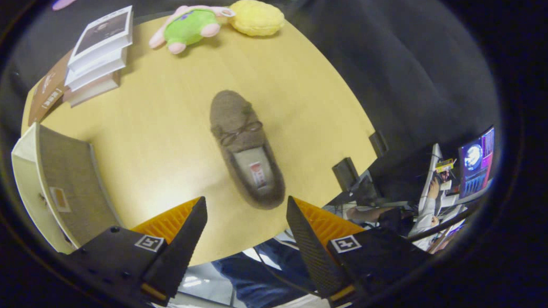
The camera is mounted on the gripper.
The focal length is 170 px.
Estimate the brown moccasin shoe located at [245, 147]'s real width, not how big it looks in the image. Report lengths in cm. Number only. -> 7.4
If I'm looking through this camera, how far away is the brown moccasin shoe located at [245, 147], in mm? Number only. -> 246
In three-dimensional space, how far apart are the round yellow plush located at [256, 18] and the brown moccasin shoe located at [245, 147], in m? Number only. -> 0.396
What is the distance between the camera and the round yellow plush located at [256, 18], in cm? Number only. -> 35.6
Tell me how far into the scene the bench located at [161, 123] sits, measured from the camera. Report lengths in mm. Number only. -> 305
